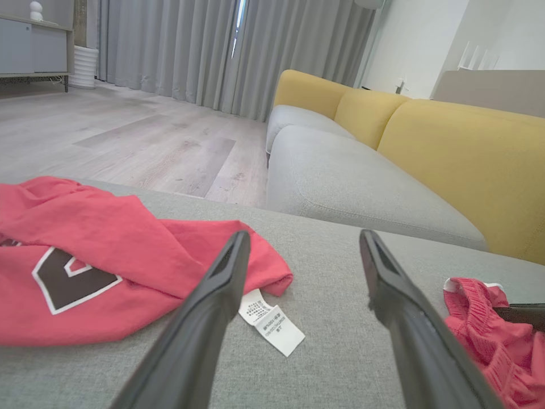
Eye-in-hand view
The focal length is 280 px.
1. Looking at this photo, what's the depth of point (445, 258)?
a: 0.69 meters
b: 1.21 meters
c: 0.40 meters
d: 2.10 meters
c
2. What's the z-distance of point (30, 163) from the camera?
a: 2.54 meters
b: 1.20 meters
b
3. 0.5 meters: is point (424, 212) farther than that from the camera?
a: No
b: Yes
b
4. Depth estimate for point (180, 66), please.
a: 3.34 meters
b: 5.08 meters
a
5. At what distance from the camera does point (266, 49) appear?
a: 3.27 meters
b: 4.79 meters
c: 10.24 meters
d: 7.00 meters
a
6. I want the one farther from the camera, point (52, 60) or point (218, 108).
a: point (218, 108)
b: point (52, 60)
a
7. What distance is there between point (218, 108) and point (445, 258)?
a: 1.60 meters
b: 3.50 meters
b
